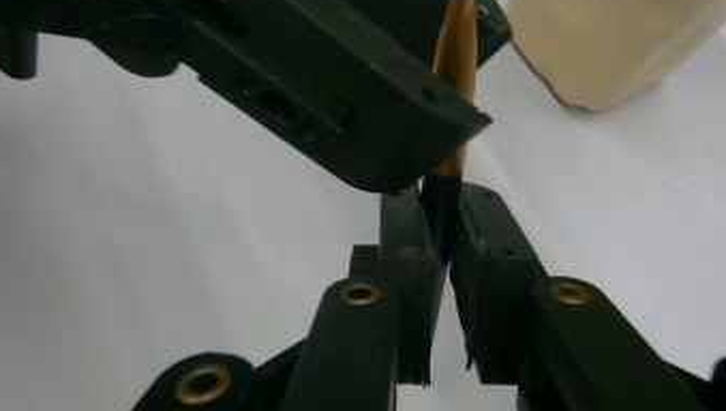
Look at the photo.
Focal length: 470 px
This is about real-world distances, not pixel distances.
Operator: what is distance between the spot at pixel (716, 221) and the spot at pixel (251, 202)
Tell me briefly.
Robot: About 230 millimetres apart.
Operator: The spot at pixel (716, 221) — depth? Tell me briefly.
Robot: It's about 222 millimetres away.
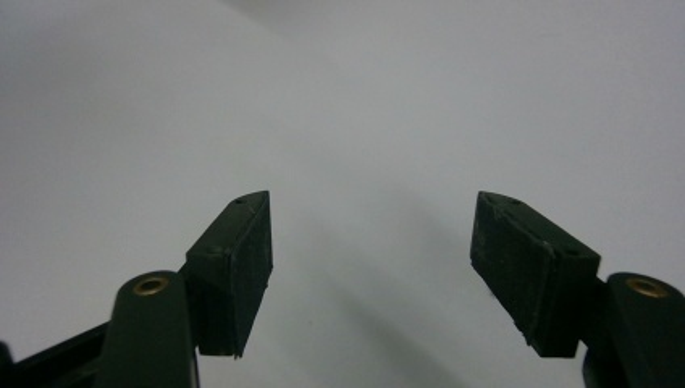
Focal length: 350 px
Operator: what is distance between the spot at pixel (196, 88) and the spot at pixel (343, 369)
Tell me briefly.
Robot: About 181 millimetres apart.
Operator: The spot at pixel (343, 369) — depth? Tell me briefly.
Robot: It's about 140 millimetres away.
